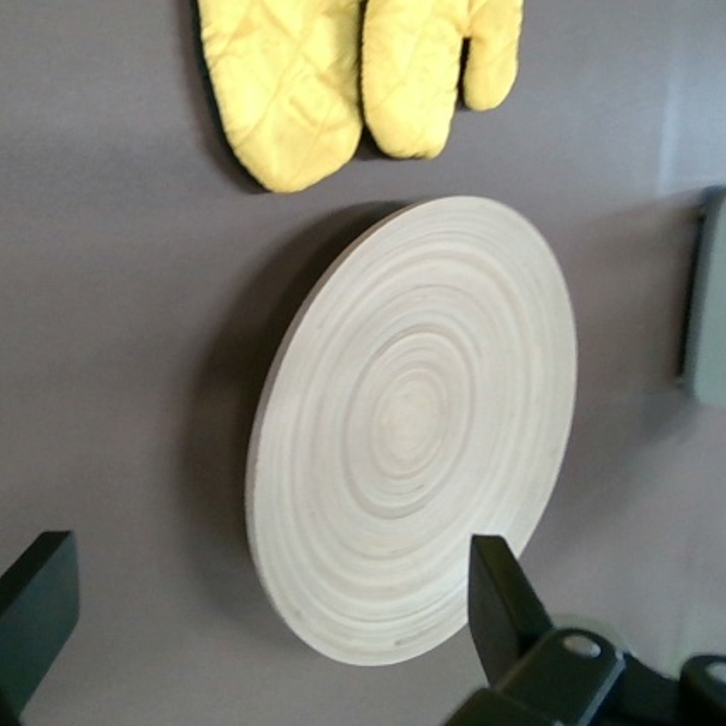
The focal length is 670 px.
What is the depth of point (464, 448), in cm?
47.4
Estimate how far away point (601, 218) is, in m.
0.590
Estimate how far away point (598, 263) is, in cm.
59.9
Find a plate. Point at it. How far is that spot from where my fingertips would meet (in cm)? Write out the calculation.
Where the fingertips would meet: pixel (272, 573), depth ≈ 16.4 cm
Plate: pixel (412, 416), depth ≈ 43.7 cm
Forward = object depth - fingertip depth = 43.7 - 16.4 = 27.3 cm
Right of the fingertips ≈ 7.5 cm
Down from the fingertips ≈ 0.0 cm
Distance = √(forward² + right² + down²) = √(27.3² + 7.5² + 0.0²) = 28.3 cm
